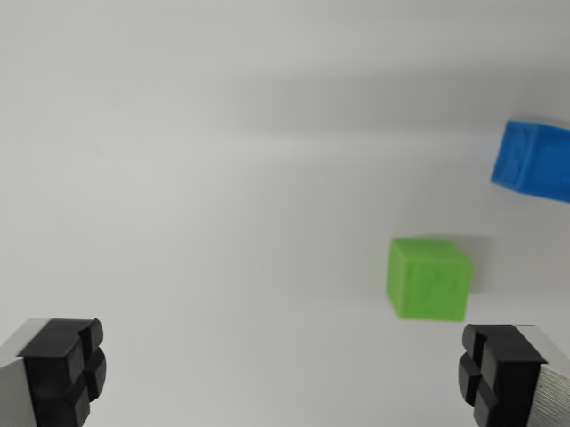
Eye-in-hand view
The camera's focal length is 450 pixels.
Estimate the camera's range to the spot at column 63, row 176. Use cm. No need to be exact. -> 41 cm
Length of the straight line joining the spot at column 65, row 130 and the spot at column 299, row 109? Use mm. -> 206 mm
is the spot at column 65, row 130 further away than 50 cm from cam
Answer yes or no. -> no
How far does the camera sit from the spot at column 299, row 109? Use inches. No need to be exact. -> 15 in
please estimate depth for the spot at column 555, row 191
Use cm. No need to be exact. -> 35 cm
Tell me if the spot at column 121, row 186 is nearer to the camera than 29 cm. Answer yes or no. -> no
